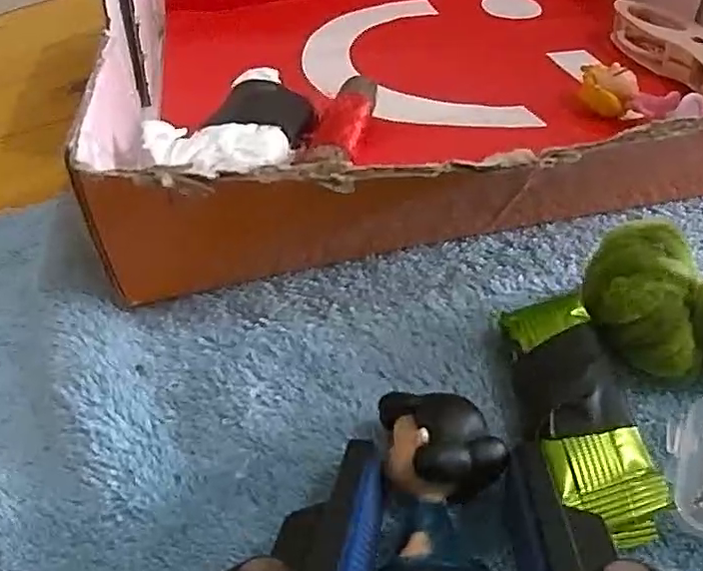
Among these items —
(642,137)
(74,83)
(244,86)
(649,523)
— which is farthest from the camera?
(74,83)

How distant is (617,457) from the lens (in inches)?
4.37

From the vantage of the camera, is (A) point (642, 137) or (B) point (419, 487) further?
(A) point (642, 137)

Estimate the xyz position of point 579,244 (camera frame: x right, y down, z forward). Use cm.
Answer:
(6.6, -1.2, 17.0)

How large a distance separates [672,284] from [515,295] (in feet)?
0.142

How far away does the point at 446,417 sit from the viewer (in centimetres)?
11.3

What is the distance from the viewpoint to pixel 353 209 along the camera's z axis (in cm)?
13.8

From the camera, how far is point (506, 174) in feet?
0.438

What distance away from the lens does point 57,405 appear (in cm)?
13.6

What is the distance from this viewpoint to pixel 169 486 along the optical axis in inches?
4.86

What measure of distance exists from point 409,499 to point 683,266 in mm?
82

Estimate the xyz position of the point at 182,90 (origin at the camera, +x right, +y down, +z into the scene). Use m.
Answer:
(-0.071, -0.080, 0.237)

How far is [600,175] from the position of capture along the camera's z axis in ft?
0.481

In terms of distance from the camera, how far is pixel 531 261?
165 millimetres

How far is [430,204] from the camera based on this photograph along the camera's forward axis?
14.2cm

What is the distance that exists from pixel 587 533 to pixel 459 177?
80 millimetres

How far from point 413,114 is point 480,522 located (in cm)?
14.9

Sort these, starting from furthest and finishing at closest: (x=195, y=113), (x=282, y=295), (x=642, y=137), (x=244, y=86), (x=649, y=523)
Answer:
(x=195, y=113) > (x=244, y=86) > (x=282, y=295) > (x=642, y=137) > (x=649, y=523)

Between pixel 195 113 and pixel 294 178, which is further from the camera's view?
pixel 195 113

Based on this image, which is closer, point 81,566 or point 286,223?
point 81,566

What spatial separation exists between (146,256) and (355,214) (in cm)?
5.2

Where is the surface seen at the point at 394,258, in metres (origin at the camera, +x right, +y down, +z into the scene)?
(0.012, -0.007, 0.167)

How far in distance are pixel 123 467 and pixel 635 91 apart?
0.207 meters
